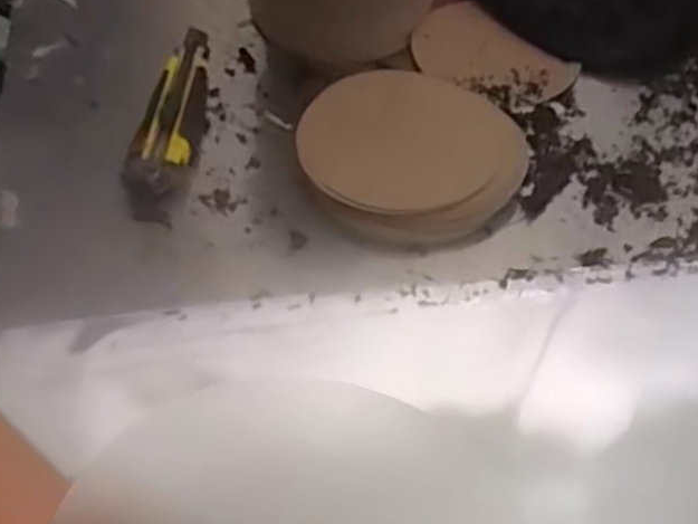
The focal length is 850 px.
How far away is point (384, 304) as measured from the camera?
0.526m

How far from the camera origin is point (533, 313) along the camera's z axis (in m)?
0.525

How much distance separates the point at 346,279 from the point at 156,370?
5.04 inches

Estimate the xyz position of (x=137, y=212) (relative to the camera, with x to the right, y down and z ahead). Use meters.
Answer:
(-0.139, -0.030, 0.591)

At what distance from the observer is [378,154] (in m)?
0.615

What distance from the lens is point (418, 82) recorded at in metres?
0.647

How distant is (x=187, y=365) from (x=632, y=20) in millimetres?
444

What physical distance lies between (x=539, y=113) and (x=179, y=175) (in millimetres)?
270

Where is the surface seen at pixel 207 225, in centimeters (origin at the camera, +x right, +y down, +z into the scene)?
(-9.3, -2.2, 58.5)

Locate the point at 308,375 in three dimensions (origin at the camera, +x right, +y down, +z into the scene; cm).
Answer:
(-2.3, 7.1, 51.5)

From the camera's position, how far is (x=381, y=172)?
0.611 meters

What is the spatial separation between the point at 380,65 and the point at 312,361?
0.889 feet

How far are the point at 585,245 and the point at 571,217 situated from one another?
2.7 cm

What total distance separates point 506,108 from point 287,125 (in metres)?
0.165

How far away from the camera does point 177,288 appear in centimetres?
54.5

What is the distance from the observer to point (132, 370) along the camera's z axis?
0.521 m

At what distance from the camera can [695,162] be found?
24.58 inches

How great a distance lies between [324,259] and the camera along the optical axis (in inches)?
22.01
